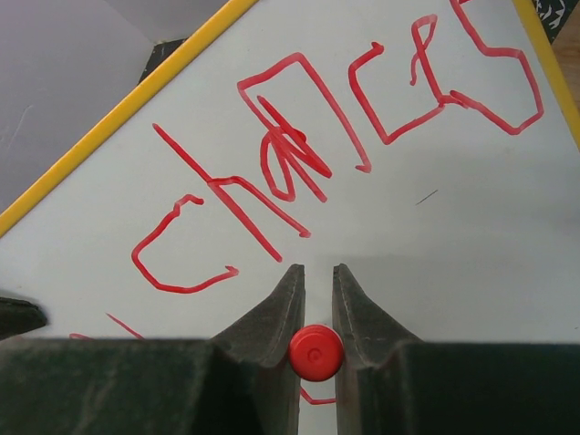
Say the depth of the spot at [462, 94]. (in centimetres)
15.3cm from the camera.

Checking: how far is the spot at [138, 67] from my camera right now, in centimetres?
Roughly 73.3cm from the viewpoint.

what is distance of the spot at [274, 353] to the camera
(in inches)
About 2.8in.

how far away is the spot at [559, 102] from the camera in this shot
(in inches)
Somewhere near 6.1in.

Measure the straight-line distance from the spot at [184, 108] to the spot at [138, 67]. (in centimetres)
Straight line: 66.8cm.

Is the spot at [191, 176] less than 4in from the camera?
no

